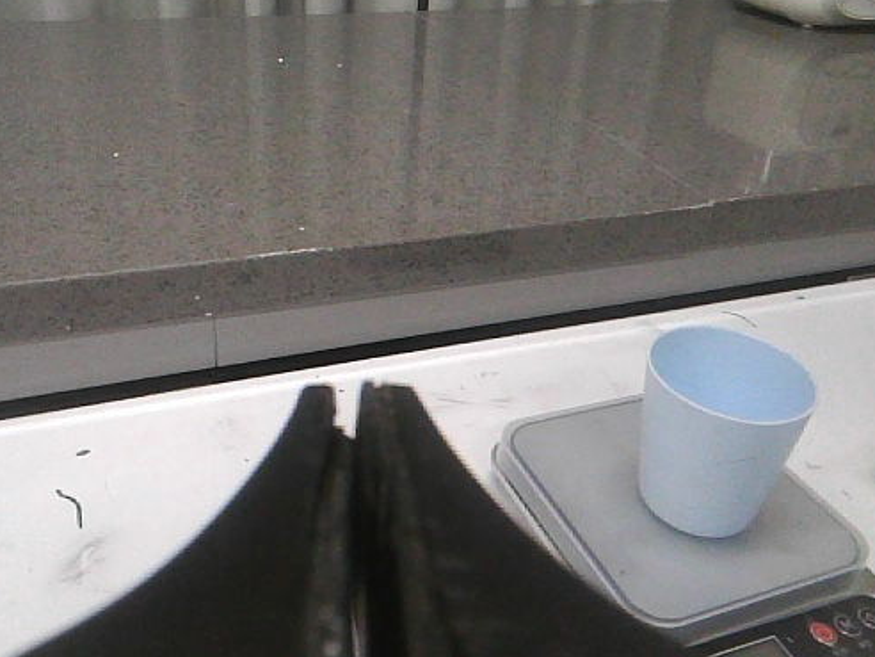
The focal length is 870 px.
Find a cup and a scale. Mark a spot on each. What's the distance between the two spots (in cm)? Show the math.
Cup: pixel (730, 399), depth: about 43.5 cm
Scale: pixel (778, 600), depth: about 40.9 cm
Difference in the image plane: about 8.9 cm
Depth difference = 43.5 - 40.9 = 2.6 cm
Total distance = sqrt(difference in the image plane^2 + depth difference^2) = sqrt(8.9^2 + 2.6^2) = 9.3 cm
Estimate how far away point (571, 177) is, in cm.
69.0
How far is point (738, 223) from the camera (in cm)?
67.1
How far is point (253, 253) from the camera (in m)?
0.56
